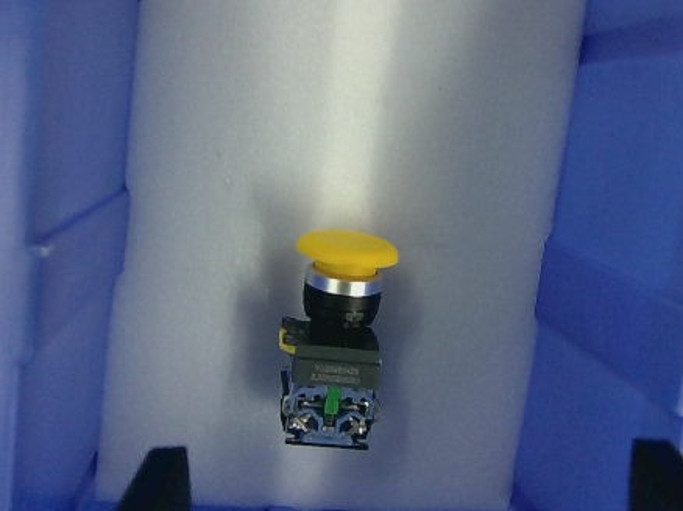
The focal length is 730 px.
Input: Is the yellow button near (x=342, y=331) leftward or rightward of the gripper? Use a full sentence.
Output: The yellow button near (x=342, y=331) is positioned to the gripper's left.
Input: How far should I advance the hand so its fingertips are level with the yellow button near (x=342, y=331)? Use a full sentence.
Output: Looking down the gripper's axis, the fingertips are behind the yellow button near (x=342, y=331) by 113 millimeters.
